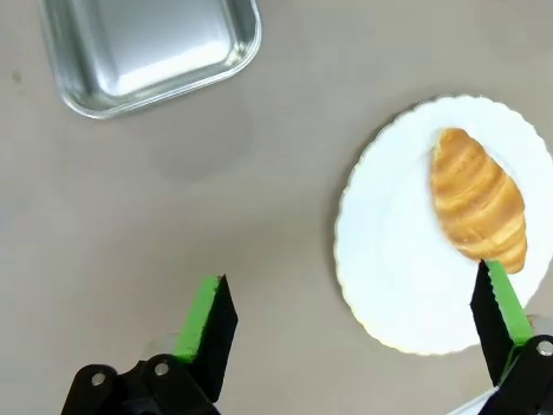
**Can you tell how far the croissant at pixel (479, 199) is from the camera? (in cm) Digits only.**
30.7

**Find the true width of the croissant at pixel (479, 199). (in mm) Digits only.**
70

